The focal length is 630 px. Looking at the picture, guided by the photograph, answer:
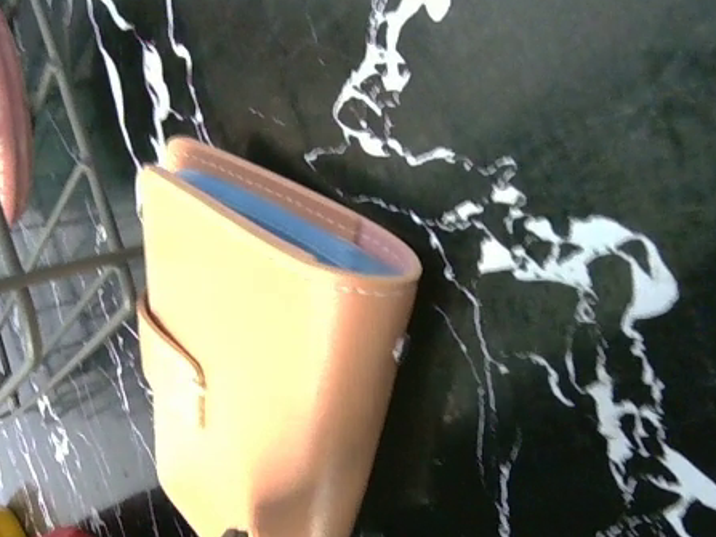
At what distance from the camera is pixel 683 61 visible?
7.9 centimetres

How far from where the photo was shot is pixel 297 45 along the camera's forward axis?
0.12 metres

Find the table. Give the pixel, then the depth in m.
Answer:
(591, 151), 0.090 m

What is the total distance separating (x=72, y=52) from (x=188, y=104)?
0.07 metres

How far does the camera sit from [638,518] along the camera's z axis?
100mm

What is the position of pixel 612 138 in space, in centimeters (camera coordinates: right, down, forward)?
(3.4, -1.7, 8.7)

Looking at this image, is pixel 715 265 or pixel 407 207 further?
pixel 407 207

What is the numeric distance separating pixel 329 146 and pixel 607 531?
0.281 feet

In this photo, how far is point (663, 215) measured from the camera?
0.280 ft

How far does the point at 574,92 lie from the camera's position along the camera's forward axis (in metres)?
0.09

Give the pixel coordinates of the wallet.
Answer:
[263, 420]

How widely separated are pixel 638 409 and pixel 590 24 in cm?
5.5

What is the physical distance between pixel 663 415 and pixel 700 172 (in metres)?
0.04

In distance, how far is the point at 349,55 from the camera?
4.56 inches

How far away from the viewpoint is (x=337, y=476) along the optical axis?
110 mm

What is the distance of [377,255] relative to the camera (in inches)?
4.31

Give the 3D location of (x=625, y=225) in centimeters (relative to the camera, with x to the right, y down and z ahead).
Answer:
(3.7, -0.6, 8.9)

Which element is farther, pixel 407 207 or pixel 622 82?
pixel 407 207

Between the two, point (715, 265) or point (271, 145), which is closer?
point (715, 265)
